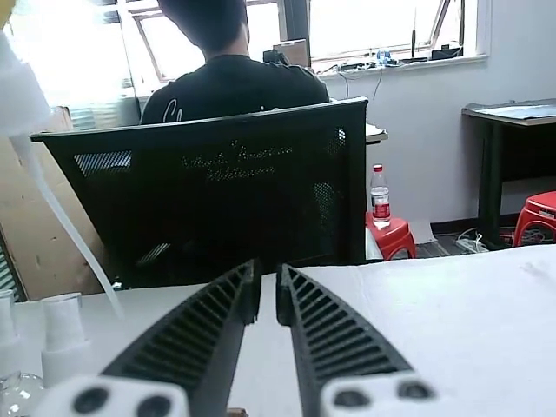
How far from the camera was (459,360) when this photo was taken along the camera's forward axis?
33.4 centimetres

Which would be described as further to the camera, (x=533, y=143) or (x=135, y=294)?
(x=533, y=143)

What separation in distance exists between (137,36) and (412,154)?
5.552ft

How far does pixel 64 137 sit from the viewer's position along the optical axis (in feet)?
1.758

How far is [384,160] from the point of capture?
2.363 metres

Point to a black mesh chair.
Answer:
(242, 191)

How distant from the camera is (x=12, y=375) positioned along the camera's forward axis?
196mm

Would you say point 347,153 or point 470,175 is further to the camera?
point 470,175

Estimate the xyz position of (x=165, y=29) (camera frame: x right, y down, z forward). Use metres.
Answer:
(-0.651, -0.970, 2.134)

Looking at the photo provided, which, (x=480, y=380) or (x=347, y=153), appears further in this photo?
(x=347, y=153)

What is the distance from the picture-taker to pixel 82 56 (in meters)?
1.647

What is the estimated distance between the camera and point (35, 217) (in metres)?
1.148

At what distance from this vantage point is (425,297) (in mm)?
423

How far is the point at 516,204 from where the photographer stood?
2305mm

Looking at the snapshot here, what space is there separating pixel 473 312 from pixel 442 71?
7.114 feet

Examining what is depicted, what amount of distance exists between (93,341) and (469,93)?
7.843ft

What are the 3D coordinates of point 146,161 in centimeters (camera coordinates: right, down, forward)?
(-19.8, -6.8, 55.8)

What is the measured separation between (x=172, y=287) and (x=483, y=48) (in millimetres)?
2357
